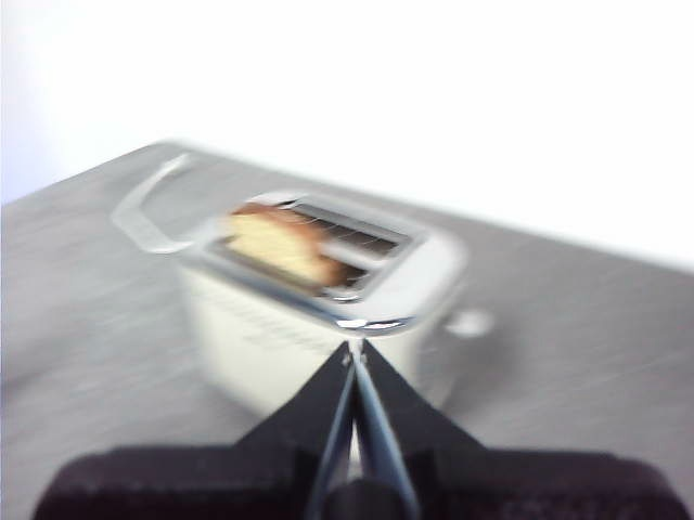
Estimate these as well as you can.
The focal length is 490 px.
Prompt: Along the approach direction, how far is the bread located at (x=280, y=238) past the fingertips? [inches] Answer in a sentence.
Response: The approach depth from the fingertips to the bread located at (x=280, y=238) is about 10.8in.

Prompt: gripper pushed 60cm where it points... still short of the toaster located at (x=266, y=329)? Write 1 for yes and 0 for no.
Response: 0

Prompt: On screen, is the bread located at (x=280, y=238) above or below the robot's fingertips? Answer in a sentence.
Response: In the camera image, the bread located at (x=280, y=238) is above the robot's fingertips.

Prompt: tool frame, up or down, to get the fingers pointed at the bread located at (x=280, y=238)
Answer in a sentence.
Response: In the tool frame, pointing straight at the bread located at (x=280, y=238) requires the gripper to move down.

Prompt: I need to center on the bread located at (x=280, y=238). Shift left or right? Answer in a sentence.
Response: Aligning the TCP with the bread located at (x=280, y=238) requires a shift to the left.

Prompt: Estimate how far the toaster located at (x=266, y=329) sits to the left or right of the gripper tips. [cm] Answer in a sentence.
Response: Centering the tool tip on the toaster located at (x=266, y=329) calls for a sideways translation of 7.7cm to the left.

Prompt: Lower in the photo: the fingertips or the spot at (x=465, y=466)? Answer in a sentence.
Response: The spot at (x=465, y=466) is lower in the photo.

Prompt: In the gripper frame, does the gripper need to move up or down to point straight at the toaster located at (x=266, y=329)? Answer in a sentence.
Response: For pointing at the toaster located at (x=266, y=329), the required vertical shift in the gripper's own frame is down.

